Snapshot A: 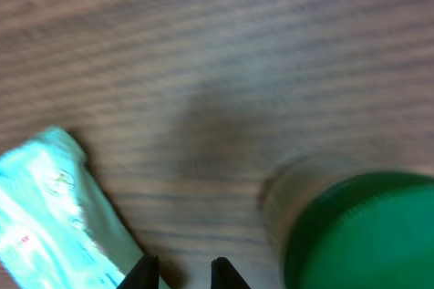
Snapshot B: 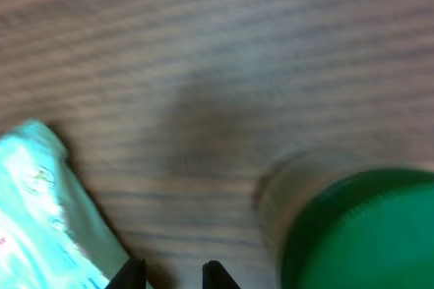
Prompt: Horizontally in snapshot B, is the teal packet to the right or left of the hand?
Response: left

